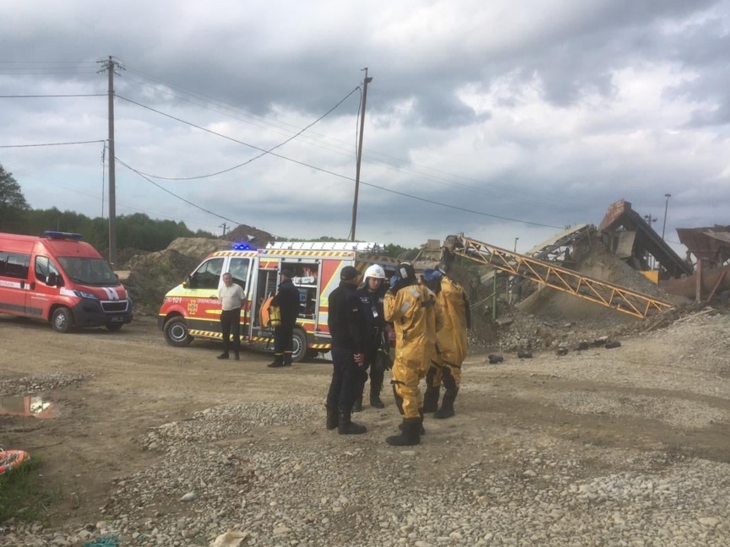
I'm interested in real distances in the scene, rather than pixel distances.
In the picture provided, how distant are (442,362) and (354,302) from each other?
121cm

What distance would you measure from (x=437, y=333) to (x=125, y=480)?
3360 mm

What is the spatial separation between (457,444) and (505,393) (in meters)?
2.61

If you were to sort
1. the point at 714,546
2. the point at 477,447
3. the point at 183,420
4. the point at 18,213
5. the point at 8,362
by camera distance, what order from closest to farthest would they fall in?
the point at 714,546, the point at 477,447, the point at 183,420, the point at 8,362, the point at 18,213

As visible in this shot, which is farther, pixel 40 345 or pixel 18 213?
pixel 18 213

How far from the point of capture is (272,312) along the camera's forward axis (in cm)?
1101

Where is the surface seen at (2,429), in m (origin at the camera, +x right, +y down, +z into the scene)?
(-3.81, 1.64, 6.64)

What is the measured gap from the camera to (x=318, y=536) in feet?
13.8

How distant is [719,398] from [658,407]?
152 centimetres

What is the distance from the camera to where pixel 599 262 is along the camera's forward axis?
2224cm

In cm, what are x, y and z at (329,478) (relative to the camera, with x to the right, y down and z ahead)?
(-29, 165, 514)

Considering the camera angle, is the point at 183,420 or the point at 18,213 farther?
the point at 18,213

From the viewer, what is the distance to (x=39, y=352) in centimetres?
1212

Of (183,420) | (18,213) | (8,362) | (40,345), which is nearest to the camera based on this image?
(183,420)

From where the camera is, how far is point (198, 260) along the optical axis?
26848mm

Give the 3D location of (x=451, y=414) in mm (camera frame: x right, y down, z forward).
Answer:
(945, 1548, 7004)

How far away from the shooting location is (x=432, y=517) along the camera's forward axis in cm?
441

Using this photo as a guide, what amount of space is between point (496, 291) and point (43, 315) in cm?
1300

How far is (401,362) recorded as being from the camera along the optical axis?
6.08 meters

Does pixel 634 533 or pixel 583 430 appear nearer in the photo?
pixel 634 533

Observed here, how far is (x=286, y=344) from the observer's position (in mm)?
11192

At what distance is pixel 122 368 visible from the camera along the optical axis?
35.1ft

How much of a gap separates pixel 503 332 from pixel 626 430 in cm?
1259
